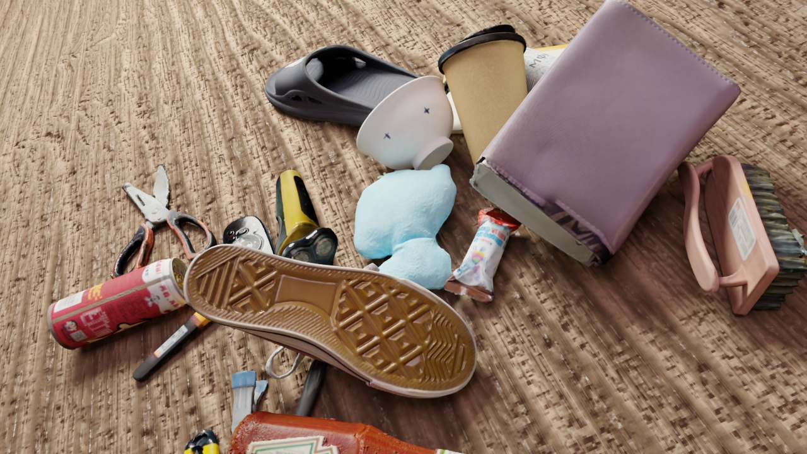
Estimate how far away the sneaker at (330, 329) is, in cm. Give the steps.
Opposite edges: (197, 255), (474, 371)
True span across the line of sight ≈ 25.3 cm
Span in the image = √((474 − 197)² + (371 − 255)²) = 300 px
Focal length ≈ 580 px
Distance = focal length × true span / span in the image = 580 × 25.3 / 300 = 48.9 cm
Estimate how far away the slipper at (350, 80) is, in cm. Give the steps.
Opposite edges: (265, 93), (418, 75)
True span across the line of sight ≈ 19.8 cm
Span in the image = √((418 − 265)² + (93 − 75)²) = 154 px
Distance = focal length × true span / span in the image = 580 × 19.8 / 154 = 74.6 cm
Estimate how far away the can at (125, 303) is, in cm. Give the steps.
Opposite edges: (48, 326), (185, 272)
True span across the line of sight ≈ 15.2 cm
Span in the image = √((185 − 48)² + (326 − 272)²) = 147 px
Distance = focal length × true span / span in the image = 580 × 15.2 / 147 = 60.0 cm
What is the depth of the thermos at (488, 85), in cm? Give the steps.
Opposite edges: (442, 54), (479, 158)
True span across the line of sight ≈ 11.5 cm
Span in the image = √((479 − 442)² + (158 − 54)²) = 110 px
Distance = focal length × true span / span in the image = 580 × 11.5 / 110 = 60.6 cm
